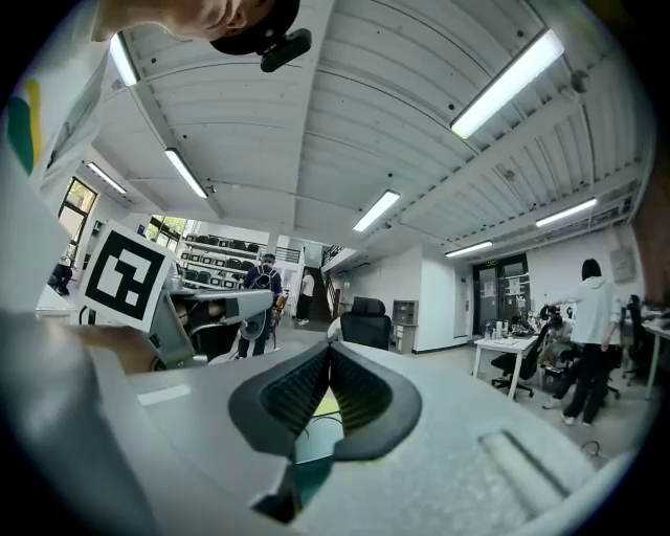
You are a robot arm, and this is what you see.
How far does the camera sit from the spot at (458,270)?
3.92 m

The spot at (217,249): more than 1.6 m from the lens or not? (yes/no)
yes

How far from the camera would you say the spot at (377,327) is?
1.31 m

